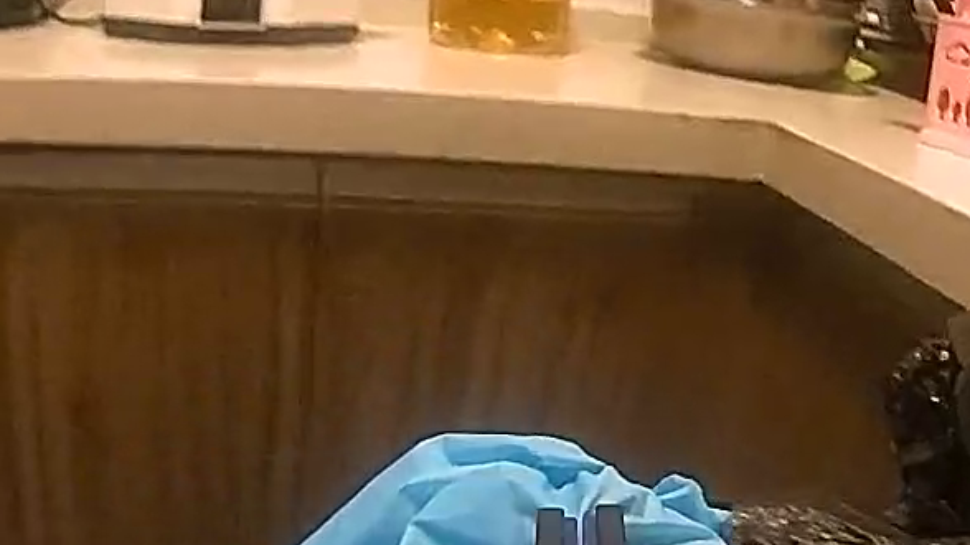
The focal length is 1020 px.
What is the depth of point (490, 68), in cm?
89.7
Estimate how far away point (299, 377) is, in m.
0.782
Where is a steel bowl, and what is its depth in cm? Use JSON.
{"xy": [720, 23], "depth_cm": 111.5}
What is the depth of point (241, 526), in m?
0.811
